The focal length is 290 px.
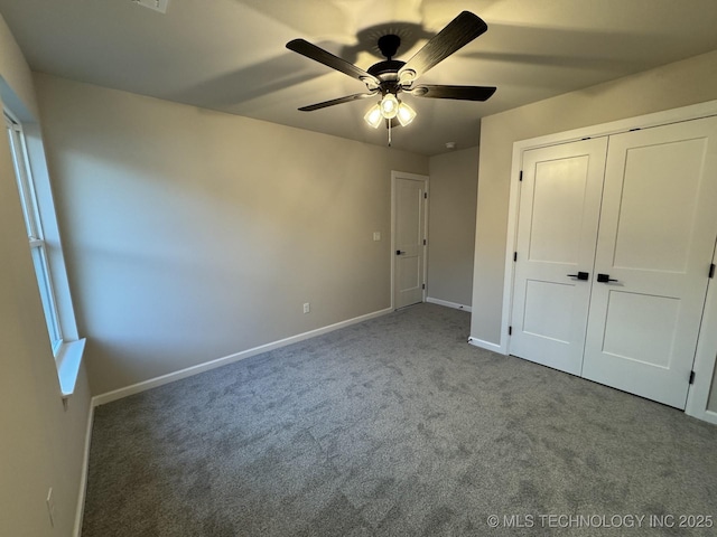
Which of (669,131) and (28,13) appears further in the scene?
(669,131)

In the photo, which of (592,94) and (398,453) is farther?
(592,94)

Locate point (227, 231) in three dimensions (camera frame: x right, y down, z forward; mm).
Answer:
(-1282, -369, 2854)

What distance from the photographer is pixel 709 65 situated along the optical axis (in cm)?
186

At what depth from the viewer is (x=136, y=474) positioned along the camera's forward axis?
169 centimetres

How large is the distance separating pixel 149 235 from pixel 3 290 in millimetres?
1600

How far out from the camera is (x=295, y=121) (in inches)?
118

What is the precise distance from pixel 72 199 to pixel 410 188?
3.86 metres

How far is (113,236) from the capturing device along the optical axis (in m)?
2.30

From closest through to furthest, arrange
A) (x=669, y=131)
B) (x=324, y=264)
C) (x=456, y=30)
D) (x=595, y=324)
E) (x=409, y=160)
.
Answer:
1. (x=456, y=30)
2. (x=669, y=131)
3. (x=595, y=324)
4. (x=324, y=264)
5. (x=409, y=160)

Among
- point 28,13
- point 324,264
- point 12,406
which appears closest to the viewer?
point 12,406

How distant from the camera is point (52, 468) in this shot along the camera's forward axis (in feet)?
3.82

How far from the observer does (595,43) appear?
171 centimetres

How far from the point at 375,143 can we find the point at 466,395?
3.23 m

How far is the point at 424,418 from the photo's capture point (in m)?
2.11

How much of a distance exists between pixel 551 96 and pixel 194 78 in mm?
2863

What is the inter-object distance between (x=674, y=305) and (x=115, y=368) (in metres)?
4.35

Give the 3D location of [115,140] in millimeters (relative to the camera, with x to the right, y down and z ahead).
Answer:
(-1875, -992, 2246)

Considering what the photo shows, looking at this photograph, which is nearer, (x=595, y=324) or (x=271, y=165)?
(x=595, y=324)

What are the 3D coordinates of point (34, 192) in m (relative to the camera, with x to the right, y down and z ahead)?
(-2.20, -0.51, 1.97)

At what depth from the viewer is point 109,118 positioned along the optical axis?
2.21m

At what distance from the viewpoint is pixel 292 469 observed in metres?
1.71

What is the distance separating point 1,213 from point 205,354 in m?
2.05
